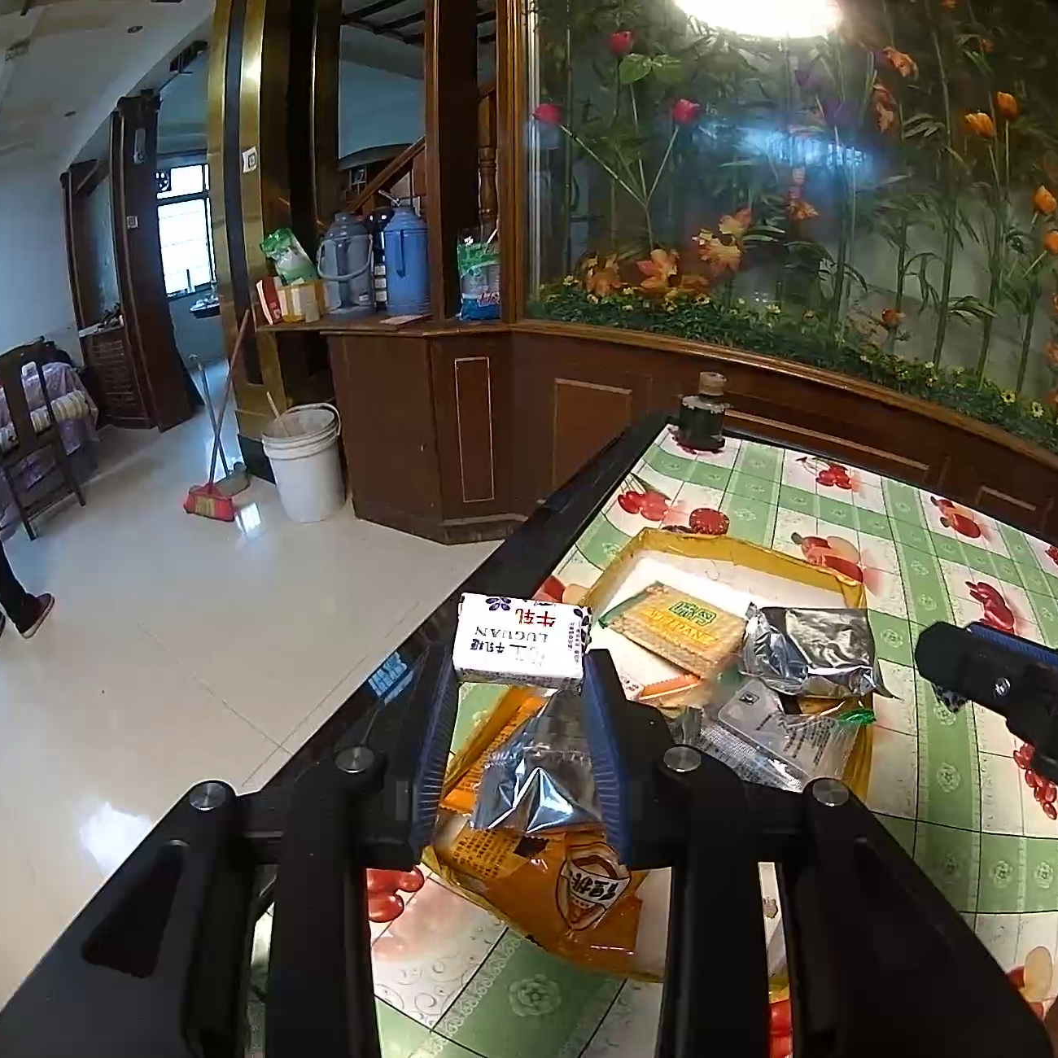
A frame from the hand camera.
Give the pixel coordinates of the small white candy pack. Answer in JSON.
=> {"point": [521, 649]}
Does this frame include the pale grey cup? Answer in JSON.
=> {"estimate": false}
